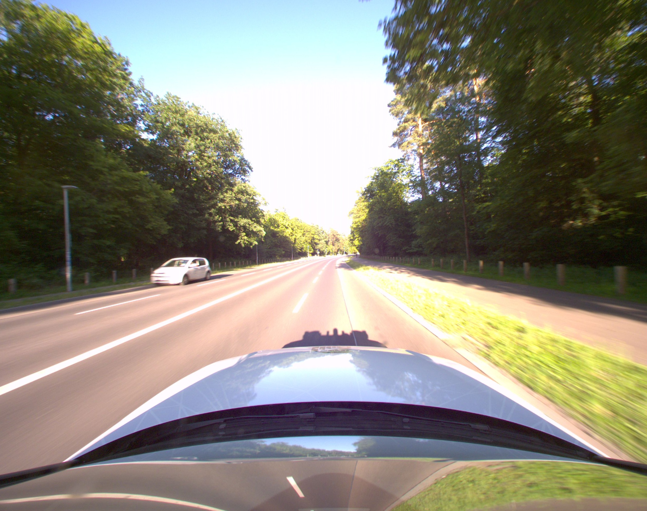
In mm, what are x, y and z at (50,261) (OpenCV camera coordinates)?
(-17344, 448, 15129)

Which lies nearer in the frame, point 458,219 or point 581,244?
point 581,244

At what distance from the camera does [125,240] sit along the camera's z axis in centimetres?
1966

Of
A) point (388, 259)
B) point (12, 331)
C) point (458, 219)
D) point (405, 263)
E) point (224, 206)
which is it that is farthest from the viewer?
point (388, 259)

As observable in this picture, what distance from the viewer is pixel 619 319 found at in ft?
15.9

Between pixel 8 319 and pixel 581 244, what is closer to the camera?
pixel 8 319

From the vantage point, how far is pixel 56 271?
1484 cm

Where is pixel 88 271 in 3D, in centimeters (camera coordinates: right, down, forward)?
(-1526, 112, 1546)

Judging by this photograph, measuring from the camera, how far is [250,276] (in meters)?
17.1

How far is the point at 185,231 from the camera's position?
27096mm

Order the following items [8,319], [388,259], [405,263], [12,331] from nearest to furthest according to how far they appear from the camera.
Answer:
[12,331] < [8,319] < [405,263] < [388,259]

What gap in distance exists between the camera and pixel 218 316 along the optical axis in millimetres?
6118

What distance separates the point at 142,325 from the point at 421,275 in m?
13.8

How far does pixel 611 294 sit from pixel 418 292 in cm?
524

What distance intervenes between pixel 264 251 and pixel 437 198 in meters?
37.2

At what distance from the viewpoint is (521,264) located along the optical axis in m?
14.7

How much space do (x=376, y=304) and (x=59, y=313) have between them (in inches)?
351

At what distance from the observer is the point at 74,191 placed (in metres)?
14.1

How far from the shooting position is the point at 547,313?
552 centimetres

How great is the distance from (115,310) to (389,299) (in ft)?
26.9

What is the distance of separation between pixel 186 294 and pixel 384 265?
66.6 ft

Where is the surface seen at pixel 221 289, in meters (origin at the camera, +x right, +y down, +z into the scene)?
(-4.79, 1.55, 10.89)
